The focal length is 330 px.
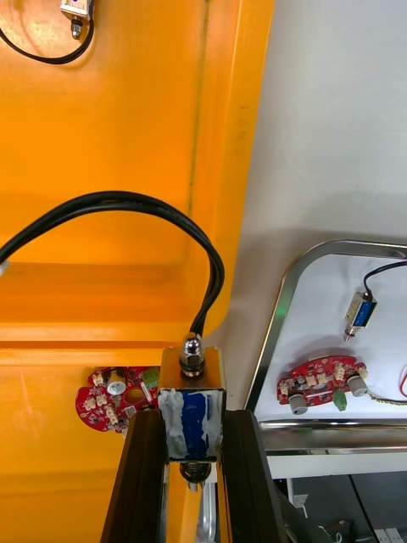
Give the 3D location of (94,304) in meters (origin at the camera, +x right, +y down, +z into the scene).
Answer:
(-0.067, 0.027, 0.220)

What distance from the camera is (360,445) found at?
37.4cm

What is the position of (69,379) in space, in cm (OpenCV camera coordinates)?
(-11.7, 10.9, 31.0)

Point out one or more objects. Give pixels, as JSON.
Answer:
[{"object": "black cable", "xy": [127, 204]}]

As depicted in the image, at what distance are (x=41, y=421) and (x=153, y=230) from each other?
0.237m

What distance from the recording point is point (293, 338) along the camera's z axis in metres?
0.316

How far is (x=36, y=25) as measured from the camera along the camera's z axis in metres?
0.183

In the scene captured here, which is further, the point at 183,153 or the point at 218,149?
the point at 183,153

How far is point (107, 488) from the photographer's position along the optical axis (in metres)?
0.402

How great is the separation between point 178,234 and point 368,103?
15.9cm

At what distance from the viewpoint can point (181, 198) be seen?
0.788ft

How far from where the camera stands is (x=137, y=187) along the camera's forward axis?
0.764 feet

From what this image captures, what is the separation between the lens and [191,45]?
195 millimetres

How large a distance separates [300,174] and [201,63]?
0.334ft

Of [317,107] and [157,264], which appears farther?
[157,264]

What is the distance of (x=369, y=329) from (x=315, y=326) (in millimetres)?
57

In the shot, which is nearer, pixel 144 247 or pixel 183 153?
pixel 183 153

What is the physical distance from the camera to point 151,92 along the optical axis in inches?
8.07
